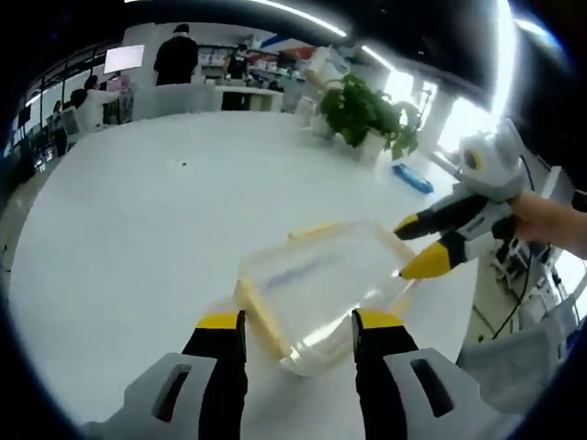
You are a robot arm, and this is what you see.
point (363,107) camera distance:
509 mm
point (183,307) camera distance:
158 mm
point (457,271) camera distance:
310 mm
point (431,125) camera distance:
3405 mm
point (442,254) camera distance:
134 mm
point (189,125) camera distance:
578 mm
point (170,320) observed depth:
141 mm
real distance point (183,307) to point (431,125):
5138 mm
